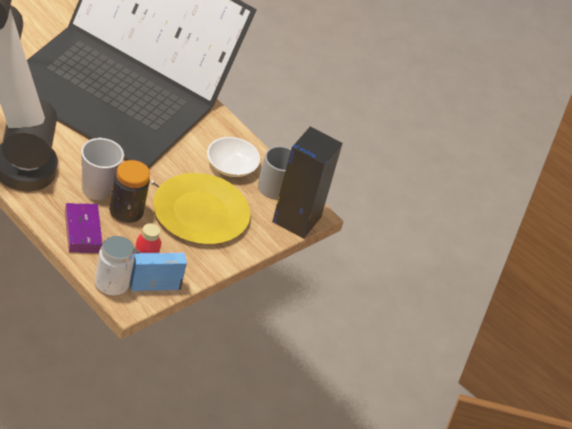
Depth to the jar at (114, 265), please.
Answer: Approx. 11.2 ft
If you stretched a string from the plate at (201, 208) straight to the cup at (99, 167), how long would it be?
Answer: Approx. 0.7 ft
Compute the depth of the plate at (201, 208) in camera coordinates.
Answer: Approx. 12.0 ft
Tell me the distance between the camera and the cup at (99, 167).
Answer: Approx. 11.7 ft
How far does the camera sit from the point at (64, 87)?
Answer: Approx. 12.5 ft
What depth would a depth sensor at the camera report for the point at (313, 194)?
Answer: Approx. 11.8 ft
